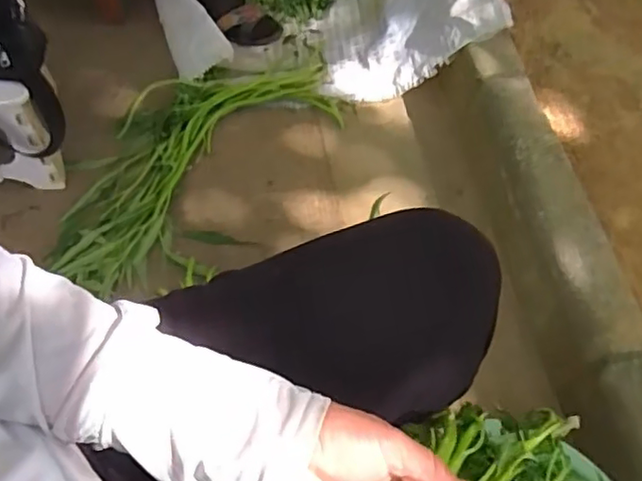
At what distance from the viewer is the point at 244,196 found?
0.991m

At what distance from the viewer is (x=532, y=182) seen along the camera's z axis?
894 mm

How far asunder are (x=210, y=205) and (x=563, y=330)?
563 mm

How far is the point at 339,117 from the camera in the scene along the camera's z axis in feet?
3.598

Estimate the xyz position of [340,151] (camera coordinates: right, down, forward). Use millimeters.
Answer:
(34, -157, 1060)

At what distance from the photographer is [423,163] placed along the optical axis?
1029 millimetres

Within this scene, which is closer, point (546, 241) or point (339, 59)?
point (546, 241)

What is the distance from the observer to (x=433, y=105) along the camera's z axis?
106.8 cm

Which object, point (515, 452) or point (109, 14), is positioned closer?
point (515, 452)

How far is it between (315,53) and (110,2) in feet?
1.381

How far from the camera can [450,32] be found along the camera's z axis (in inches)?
42.65

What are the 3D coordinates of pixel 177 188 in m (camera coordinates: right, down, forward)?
(-0.228, -0.083, 0.960)

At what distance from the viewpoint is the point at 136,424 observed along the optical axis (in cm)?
31.2

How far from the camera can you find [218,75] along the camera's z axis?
1.090 metres

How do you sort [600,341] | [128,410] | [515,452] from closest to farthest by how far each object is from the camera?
[128,410]
[515,452]
[600,341]

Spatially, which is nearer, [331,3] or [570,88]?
[570,88]

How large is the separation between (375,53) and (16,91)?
64.4cm

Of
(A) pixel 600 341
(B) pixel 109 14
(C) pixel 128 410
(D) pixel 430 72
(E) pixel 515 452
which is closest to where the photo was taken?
(C) pixel 128 410

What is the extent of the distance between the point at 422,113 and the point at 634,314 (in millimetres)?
490

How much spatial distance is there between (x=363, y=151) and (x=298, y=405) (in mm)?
784

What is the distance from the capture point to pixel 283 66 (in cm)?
115.1

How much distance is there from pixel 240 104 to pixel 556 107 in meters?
0.561

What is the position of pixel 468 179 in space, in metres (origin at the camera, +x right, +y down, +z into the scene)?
(0.243, -0.100, 0.991)
